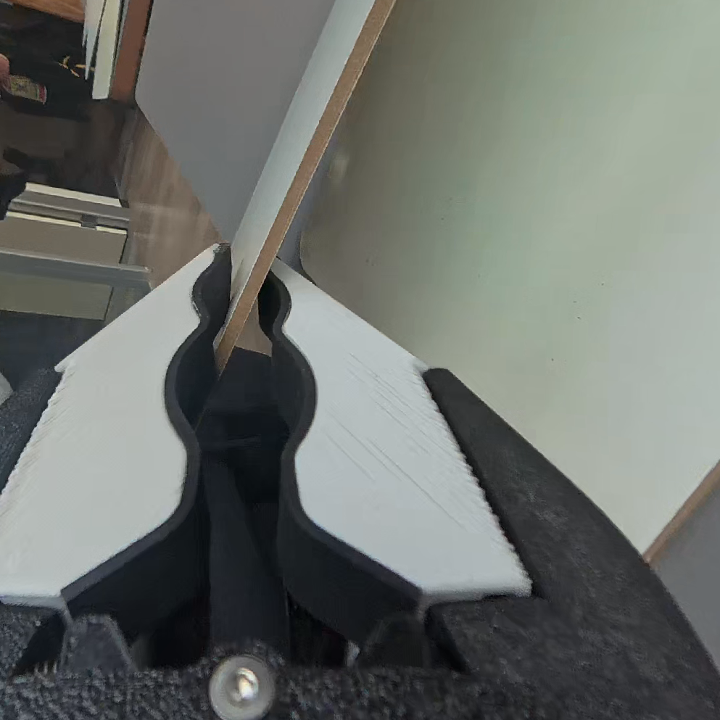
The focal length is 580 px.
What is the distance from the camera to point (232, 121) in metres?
0.47

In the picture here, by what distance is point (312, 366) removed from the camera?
0.10 meters

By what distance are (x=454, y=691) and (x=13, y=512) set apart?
0.05 m

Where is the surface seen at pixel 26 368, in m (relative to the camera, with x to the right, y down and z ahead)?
(-0.248, 0.006, 0.393)

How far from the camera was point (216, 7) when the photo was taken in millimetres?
525

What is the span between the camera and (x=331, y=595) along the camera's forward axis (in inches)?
2.94

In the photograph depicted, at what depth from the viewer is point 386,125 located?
278 millimetres

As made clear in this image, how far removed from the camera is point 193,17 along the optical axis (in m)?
0.60

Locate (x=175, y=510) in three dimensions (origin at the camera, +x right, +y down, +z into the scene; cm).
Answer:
(-2.3, 1.8, 7.1)

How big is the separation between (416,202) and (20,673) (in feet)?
0.76

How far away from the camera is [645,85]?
7.02 inches

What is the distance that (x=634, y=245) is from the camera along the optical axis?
0.586 ft

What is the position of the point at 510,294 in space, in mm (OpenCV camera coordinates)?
(48, -24, 212)

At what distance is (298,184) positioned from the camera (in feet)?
0.38
